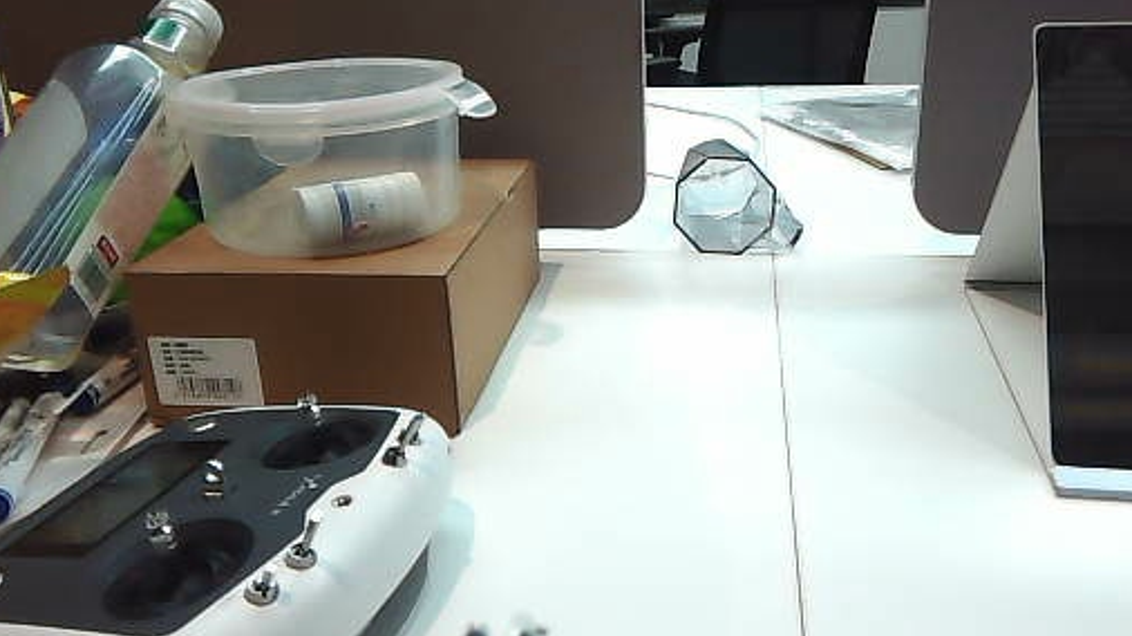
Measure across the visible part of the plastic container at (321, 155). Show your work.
Real size ~ 14.2 cm
Opposite edges: (196, 170), (456, 146)
Size in the image = sqrt((456 - 196)**2 + (170 - 146)**2) = 261 px
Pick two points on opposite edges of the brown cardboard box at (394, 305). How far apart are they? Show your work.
Real size ~ 25.2 cm
Opposite edges: (139, 342), (533, 286)
Size in the image = sqrt((533 - 139)**2 + (342 - 286)**2) = 398 px
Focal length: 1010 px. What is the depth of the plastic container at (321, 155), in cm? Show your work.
Depth = focal length * real size / size in the image = 1010 * 14.2 / 261 = 55.0 cm
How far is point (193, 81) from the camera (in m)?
0.600
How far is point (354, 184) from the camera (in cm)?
53.9
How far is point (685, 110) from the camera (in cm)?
133.1
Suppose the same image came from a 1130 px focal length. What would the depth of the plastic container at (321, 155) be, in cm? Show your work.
Depth = focal length * real size / size in the image = 1130 * 14.2 / 261 = 61.5 cm
